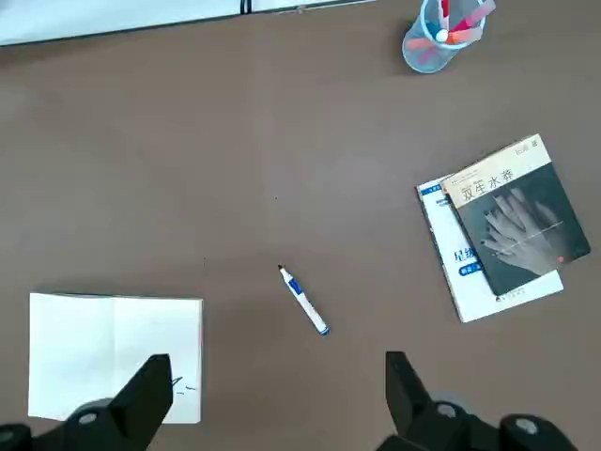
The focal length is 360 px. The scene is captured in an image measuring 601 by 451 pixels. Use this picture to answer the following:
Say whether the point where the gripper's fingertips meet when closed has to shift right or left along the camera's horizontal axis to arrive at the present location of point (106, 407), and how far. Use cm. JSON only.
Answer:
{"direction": "left", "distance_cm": 4.7}

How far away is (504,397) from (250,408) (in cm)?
43.1

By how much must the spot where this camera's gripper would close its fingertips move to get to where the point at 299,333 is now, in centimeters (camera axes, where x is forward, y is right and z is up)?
(45.3, 0.4, -12.3)

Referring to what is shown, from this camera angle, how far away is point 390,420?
612 mm

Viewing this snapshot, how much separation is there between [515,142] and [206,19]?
21.72 inches

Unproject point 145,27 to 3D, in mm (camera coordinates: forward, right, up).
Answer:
(597, -259, 331)

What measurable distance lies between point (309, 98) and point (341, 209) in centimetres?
19.0

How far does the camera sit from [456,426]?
89mm

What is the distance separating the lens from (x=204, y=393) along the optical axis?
61.3 centimetres

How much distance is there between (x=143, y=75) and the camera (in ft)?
1.966

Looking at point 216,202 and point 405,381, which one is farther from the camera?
point 216,202

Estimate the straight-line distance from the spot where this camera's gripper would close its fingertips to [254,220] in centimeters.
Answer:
45.9

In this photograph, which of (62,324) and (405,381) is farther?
(62,324)

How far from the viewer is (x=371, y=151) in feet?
1.969

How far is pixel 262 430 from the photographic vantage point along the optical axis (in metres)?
0.614

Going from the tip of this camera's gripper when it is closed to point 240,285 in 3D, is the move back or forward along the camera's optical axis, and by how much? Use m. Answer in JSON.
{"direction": "forward", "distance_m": 0.452}

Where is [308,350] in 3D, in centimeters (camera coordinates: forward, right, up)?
(61.0, 1.1, -20.8)

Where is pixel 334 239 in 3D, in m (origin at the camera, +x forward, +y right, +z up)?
(0.604, 0.055, -0.020)

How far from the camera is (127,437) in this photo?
106 millimetres

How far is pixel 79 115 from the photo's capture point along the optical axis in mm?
602

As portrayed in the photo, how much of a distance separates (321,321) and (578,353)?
17.22 inches

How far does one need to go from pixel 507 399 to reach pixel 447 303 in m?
0.194

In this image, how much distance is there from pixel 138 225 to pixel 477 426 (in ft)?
1.982

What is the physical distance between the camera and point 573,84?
0.594 m
